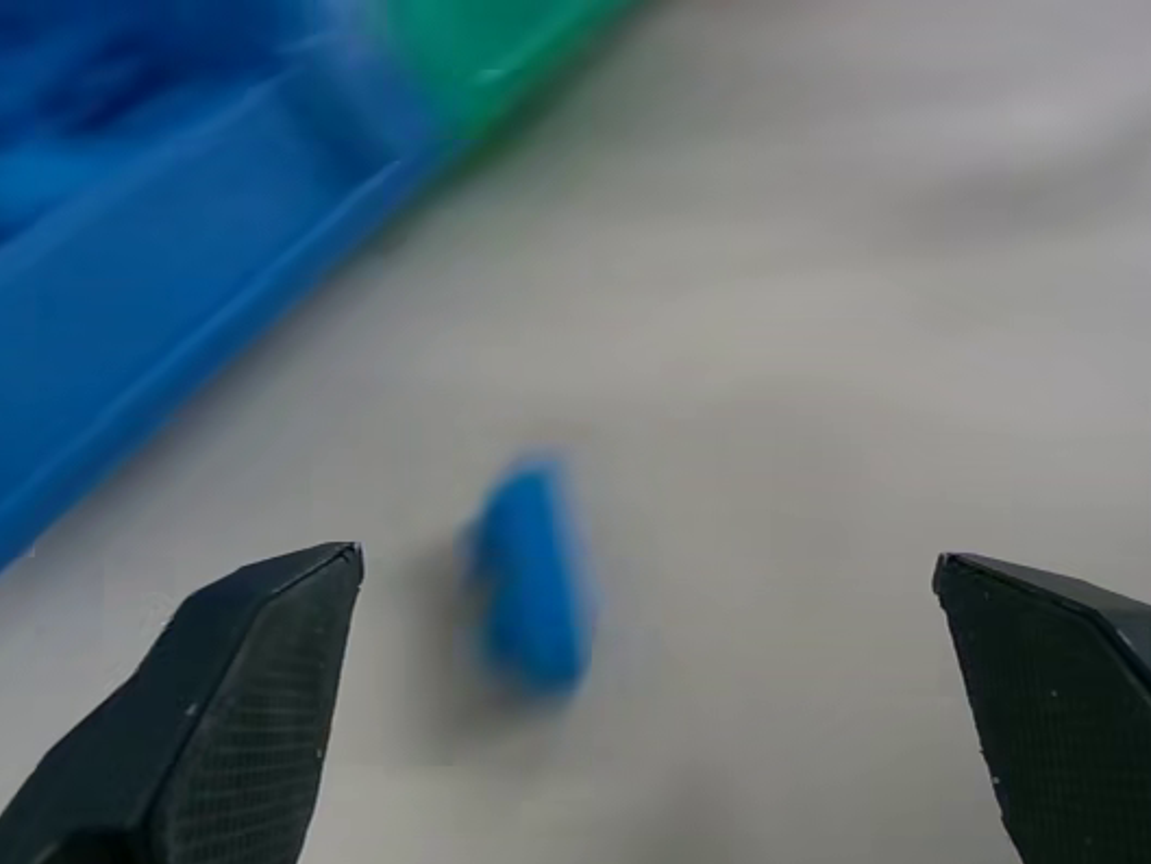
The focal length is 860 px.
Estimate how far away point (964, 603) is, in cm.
9.5
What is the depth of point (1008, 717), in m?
0.084
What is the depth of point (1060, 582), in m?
0.086
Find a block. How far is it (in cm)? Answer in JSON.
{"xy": [529, 573], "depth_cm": 13.2}
